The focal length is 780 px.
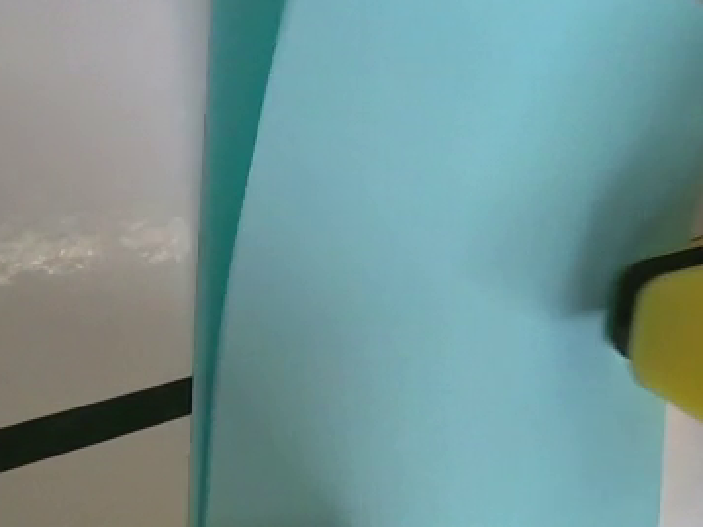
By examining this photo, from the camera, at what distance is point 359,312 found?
0.095m

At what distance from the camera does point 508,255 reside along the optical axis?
11.1 cm

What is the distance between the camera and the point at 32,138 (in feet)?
0.232

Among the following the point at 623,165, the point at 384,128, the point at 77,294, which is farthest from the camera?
the point at 623,165

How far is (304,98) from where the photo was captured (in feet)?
0.291

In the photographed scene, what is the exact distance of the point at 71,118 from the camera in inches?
2.88

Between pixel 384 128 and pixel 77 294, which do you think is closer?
pixel 77 294

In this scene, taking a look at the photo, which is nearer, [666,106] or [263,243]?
[263,243]

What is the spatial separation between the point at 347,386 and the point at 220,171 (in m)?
0.030

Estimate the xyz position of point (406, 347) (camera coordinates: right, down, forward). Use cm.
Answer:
(0.7, 1.1, 9.9)

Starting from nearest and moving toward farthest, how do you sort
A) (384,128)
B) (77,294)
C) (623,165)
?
(77,294) → (384,128) → (623,165)

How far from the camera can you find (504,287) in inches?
4.36

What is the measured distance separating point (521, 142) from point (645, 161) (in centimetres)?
3.3

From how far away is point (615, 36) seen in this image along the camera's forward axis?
12.5cm

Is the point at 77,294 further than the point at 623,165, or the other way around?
the point at 623,165

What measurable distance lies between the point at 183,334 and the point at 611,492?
8.6 centimetres

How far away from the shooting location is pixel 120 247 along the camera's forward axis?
0.250 feet

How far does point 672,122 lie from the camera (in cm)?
13.7

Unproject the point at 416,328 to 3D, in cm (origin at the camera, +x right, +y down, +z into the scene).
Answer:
(0.8, 0.8, 10.1)

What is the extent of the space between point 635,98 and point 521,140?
3.0 cm

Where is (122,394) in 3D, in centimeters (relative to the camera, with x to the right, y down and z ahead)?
(-2.3, 1.3, 7.6)
